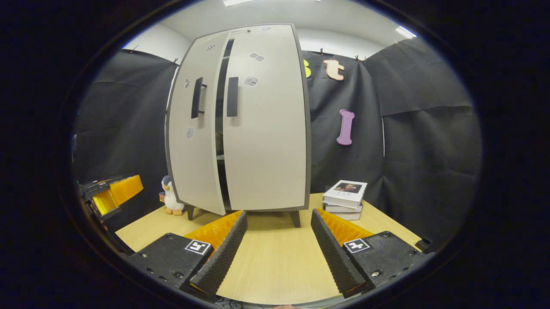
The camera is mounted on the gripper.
the spot at x=254, y=224 camera distance:
48.8 cm
the spot at x=189, y=110 camera depth:
31.8 cm
the spot at x=365, y=246 vs the spot at x=336, y=77 nearer:
The spot at x=365, y=246
the spot at x=371, y=179 vs the spot at x=276, y=66 depth delta:
56.1 cm
Euclidean the spot at x=254, y=224–the spot at x=365, y=246:
51.4 cm
